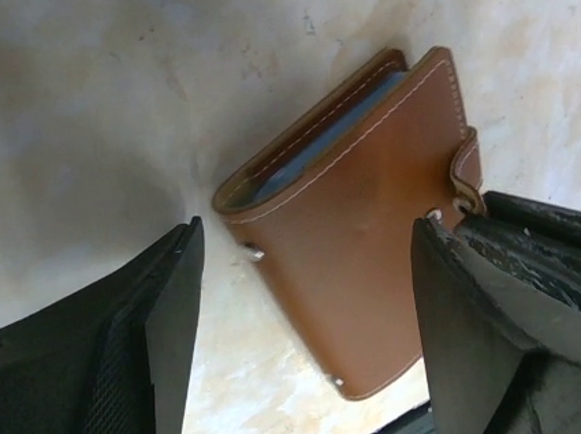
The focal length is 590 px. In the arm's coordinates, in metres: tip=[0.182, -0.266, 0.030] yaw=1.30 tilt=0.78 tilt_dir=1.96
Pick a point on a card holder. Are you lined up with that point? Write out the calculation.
Card holder: at (369, 167)
Spot straight below the gripper: (294, 226)
Gap right in the picture ~ 0.025 m
Gap up in the picture ~ 0.011 m
Picture right, in the arm's axes = (cos(yaw), sin(yaw)) = (cos(1.30), sin(1.30)) = (0.267, 0.964)
Picture up, in the arm's axes = (-sin(yaw), cos(yaw)) = (-0.964, 0.267)
Move = gap right * picture right + gap up * picture up = 0.025 * (0.267, 0.964) + 0.011 * (-0.964, 0.267) = (-0.004, 0.027) m
Goal = tip + move = (0.182, -0.266) + (-0.004, 0.027) = (0.178, -0.239) m
Length of the move = sqrt((-0.004)**2 + 0.027**2) = 0.027 m
Lined up (within 0.02 m)? 0.027 >= 0.02, so no
